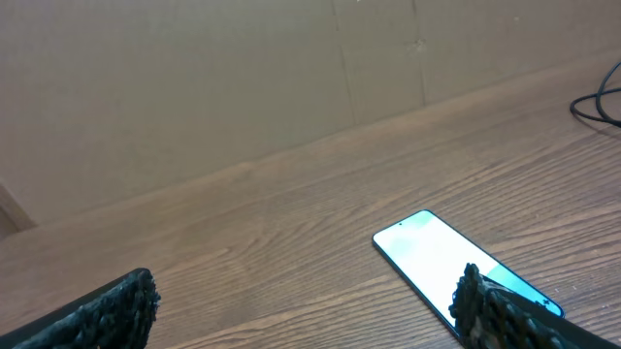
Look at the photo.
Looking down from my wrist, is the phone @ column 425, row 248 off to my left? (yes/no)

no

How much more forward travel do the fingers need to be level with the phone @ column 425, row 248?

177 millimeters

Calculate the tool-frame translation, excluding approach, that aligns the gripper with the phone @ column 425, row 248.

113 millimeters right, then 130 millimeters down

